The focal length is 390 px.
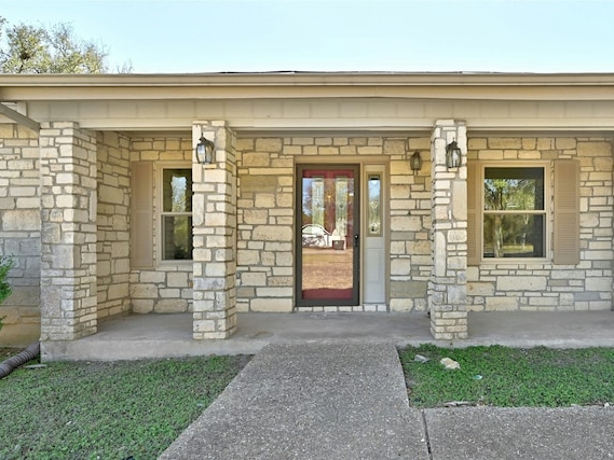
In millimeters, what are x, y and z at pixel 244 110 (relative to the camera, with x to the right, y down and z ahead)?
(-665, -1275, 4147)

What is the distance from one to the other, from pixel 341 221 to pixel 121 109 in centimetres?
310

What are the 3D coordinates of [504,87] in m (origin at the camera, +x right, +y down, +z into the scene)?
(1.96, -1.41, 3.85)

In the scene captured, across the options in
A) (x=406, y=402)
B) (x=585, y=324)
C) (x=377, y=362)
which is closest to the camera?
(x=406, y=402)

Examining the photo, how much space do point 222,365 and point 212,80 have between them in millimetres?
2803

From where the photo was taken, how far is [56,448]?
7.96ft

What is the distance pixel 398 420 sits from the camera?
8.05 ft

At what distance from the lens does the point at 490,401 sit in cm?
289

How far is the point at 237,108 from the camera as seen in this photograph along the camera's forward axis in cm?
414

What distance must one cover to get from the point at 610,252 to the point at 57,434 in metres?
6.58

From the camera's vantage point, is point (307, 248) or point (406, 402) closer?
point (406, 402)

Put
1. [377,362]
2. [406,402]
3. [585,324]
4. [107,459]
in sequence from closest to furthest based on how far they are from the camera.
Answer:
[107,459] < [406,402] < [377,362] < [585,324]

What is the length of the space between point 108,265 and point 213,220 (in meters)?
1.99

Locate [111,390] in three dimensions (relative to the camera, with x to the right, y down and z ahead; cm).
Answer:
(-166, 137, 332)

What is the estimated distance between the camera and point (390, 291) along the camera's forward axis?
5401mm

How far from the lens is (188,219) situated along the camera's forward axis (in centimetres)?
559

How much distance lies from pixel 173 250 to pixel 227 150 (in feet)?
7.03

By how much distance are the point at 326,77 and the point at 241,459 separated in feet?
10.7

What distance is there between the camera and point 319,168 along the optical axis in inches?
220

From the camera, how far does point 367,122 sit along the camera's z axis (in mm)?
4122

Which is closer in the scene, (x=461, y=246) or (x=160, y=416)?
(x=160, y=416)

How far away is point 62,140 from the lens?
4.16 meters

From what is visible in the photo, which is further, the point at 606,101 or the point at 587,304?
the point at 587,304
